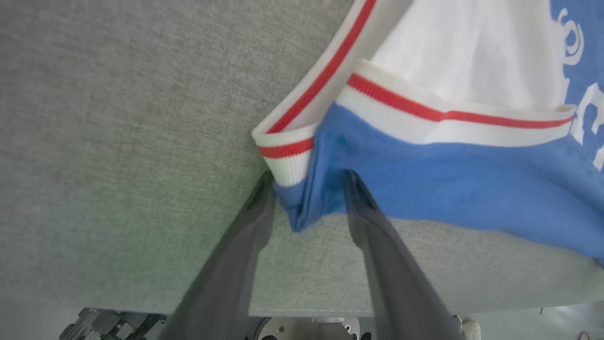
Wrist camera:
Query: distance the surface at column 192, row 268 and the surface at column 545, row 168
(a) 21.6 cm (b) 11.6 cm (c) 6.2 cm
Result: a
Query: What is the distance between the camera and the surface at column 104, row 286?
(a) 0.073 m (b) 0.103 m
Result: b
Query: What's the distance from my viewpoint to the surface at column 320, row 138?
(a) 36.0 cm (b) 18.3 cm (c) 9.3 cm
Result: c
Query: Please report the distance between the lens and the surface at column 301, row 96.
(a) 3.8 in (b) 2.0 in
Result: a
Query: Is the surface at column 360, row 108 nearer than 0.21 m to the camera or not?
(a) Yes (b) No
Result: a
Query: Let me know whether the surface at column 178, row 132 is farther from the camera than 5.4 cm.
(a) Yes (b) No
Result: a
